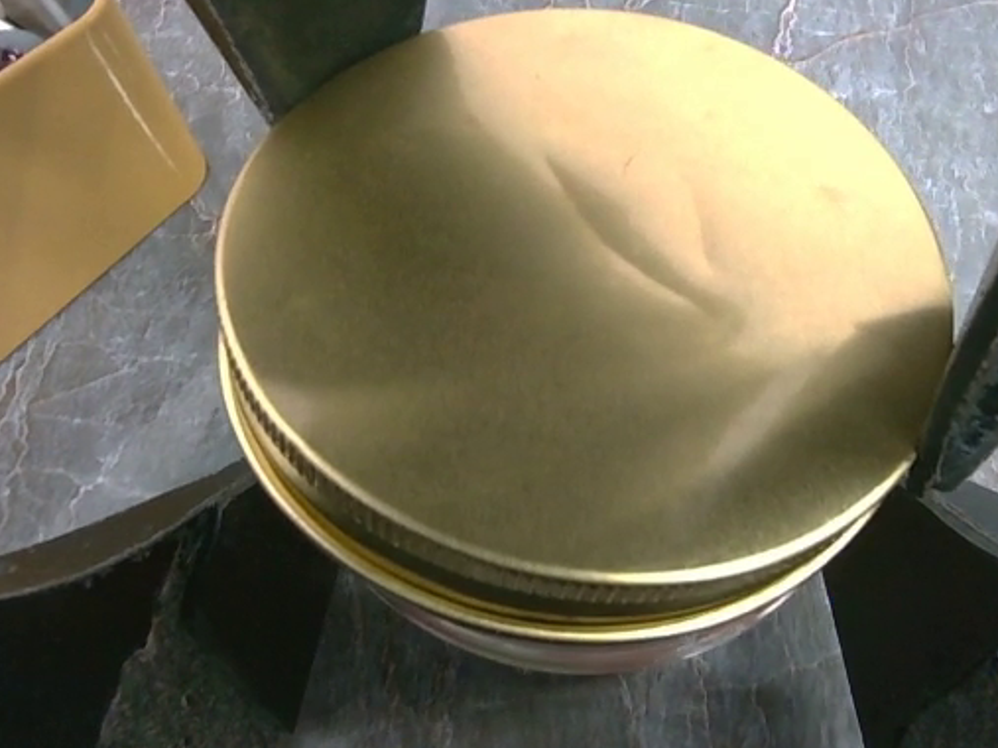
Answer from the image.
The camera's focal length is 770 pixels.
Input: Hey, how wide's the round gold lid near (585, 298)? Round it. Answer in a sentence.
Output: The round gold lid near (585, 298) is approximately 8 cm in width.
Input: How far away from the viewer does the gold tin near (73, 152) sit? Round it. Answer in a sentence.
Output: The estimated depth of the gold tin near (73, 152) from the camera is 15 cm.
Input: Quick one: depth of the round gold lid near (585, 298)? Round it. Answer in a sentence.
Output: In this image, the depth of the round gold lid near (585, 298) is roughly 8 cm.
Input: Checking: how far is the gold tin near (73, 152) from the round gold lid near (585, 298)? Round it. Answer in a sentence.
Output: The distance from the gold tin near (73, 152) to the round gold lid near (585, 298) is 12 cm.
